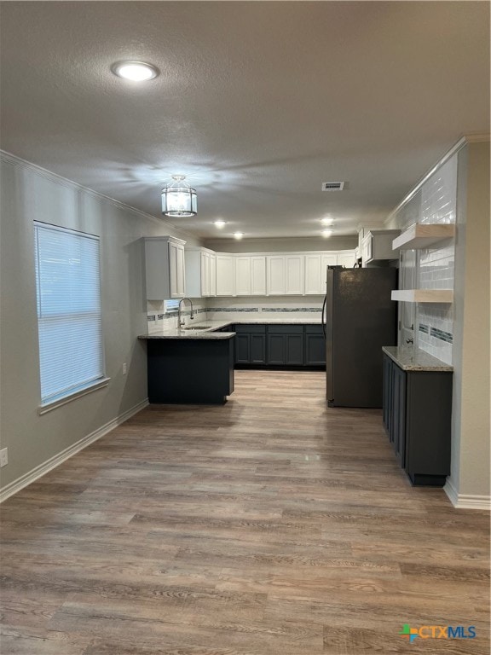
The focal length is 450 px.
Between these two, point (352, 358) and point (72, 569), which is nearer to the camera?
point (72, 569)

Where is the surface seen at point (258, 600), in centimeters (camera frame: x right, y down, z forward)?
(6, 130, 215)

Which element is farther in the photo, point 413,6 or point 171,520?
point 171,520

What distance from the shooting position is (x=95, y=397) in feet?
14.9

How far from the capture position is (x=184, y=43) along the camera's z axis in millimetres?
1854

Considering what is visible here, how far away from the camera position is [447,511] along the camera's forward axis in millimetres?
3027

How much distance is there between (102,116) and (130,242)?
9.29 ft

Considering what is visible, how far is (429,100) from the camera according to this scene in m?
2.40

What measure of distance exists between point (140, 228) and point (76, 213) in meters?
1.53

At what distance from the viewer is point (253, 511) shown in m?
3.04

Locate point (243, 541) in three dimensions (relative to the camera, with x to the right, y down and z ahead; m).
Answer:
(-0.01, 1.26, 2.66)

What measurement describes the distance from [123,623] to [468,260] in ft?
9.39

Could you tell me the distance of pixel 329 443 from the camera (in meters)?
4.41

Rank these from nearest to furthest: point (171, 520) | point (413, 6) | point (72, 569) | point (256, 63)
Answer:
point (413, 6)
point (256, 63)
point (72, 569)
point (171, 520)

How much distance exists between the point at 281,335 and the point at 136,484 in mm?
5069

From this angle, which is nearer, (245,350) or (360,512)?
(360,512)

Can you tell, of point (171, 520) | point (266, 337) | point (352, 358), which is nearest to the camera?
point (171, 520)

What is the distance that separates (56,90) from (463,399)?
3.07 meters

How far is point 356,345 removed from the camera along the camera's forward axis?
18.4 feet

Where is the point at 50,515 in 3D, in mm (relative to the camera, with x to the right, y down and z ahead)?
(-1290, 1245, 3002)

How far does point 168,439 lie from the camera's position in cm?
454

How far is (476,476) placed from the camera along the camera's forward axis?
309 cm

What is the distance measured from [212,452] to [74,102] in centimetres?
299
